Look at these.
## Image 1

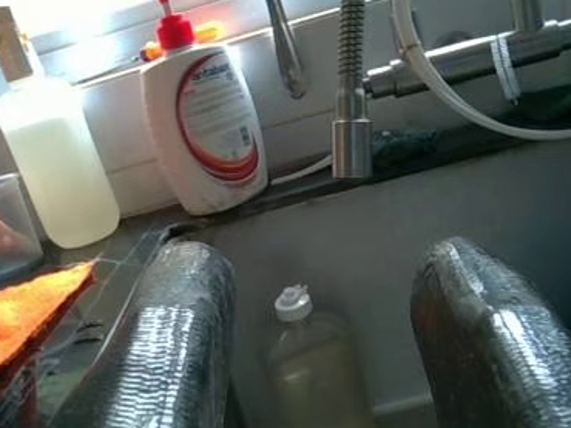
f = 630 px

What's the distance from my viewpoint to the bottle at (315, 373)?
Roughly 492 mm
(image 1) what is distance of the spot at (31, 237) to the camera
Roughly 532 mm
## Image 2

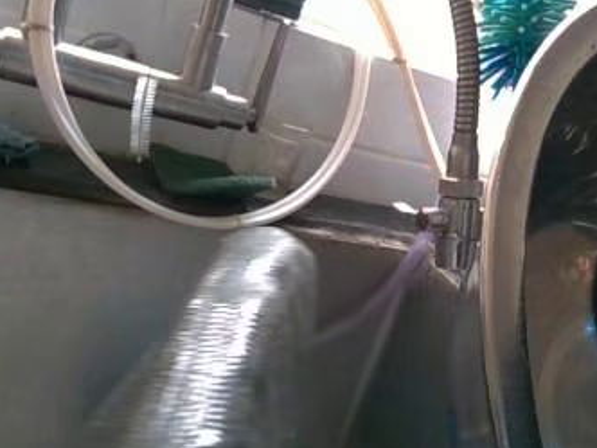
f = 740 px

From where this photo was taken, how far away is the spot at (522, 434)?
Roughly 75 mm
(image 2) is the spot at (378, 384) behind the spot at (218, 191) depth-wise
Yes
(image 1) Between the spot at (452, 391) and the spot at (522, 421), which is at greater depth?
The spot at (452, 391)
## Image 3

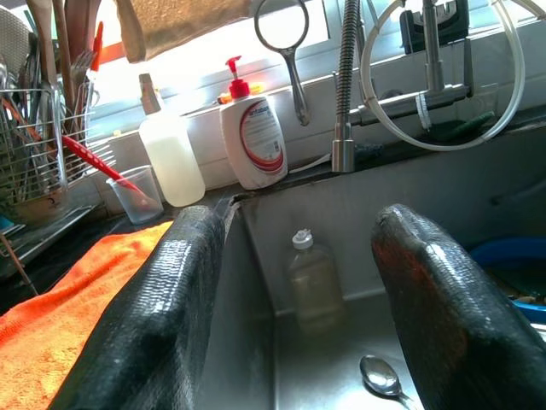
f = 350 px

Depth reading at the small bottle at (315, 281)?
Roughly 498 mm
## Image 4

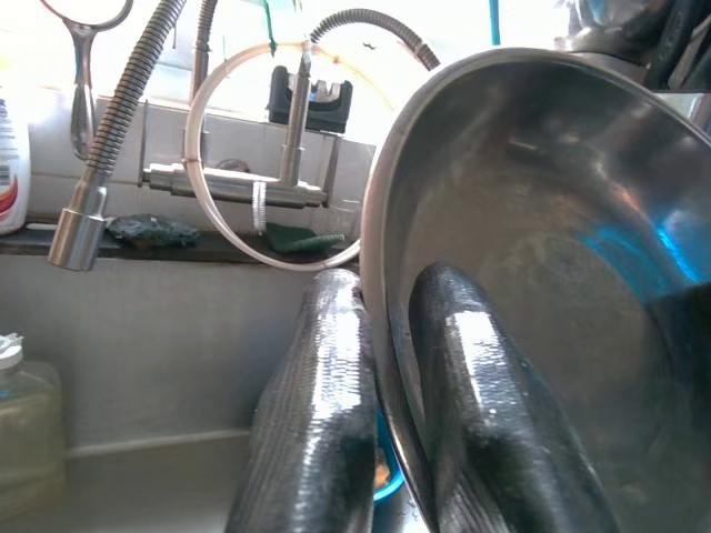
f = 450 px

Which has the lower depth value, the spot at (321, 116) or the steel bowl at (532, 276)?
The steel bowl at (532, 276)
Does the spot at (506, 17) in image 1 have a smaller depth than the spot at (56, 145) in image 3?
No
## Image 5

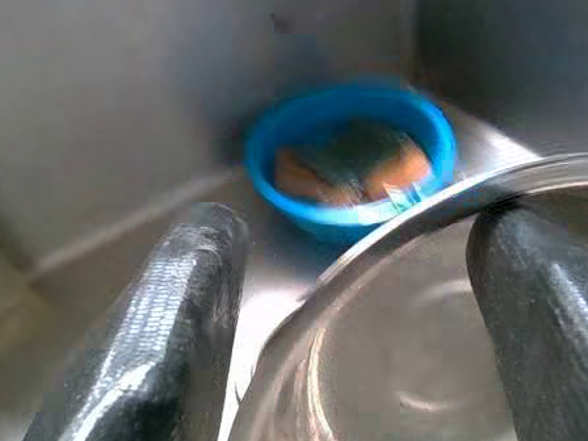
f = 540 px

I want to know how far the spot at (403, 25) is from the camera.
Roughly 475 mm
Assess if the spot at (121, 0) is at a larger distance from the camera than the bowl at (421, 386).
Yes
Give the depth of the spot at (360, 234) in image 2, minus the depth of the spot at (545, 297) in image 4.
400 mm
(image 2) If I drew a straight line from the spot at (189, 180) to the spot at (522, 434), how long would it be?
Roughly 429 mm
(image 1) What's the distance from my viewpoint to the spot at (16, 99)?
Roughly 507 mm
